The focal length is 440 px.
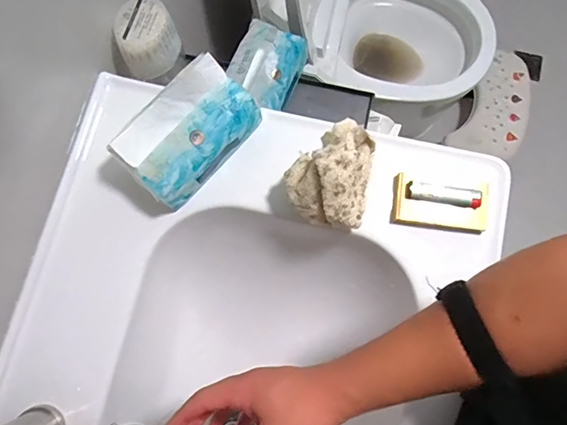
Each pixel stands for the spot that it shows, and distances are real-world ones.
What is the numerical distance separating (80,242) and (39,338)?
10.7 centimetres

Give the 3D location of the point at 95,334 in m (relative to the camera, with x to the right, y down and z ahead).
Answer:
(-0.207, 0.134, 0.480)

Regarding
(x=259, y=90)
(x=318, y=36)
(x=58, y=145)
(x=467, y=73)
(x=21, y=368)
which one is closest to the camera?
(x=21, y=368)

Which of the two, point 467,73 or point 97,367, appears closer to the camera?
point 97,367

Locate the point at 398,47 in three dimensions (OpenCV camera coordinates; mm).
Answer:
(323, -463, 1225)

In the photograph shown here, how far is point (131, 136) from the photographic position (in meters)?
0.450

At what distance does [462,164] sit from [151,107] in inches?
13.76

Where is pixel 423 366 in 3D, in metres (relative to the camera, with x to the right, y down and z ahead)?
(0.105, 0.116, 0.329)

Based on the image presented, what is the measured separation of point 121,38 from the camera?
0.533 m

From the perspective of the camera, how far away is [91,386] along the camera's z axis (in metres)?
0.467

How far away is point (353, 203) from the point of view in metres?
0.464

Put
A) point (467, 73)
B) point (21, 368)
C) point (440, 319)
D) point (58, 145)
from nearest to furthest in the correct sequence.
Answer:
point (440, 319), point (21, 368), point (58, 145), point (467, 73)

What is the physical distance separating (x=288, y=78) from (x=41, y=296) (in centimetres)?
41.3

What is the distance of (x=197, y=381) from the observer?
0.570 metres

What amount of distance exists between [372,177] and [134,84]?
11.95 inches

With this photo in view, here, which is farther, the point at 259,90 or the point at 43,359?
the point at 259,90

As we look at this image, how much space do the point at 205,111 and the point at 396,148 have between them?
0.219 meters

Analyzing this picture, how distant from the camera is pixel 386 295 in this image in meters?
0.519

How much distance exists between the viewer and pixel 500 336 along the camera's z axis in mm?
300

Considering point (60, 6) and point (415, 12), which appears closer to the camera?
point (60, 6)

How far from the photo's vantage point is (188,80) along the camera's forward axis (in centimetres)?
45.8

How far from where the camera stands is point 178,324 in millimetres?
561

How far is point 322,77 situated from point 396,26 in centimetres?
34.8
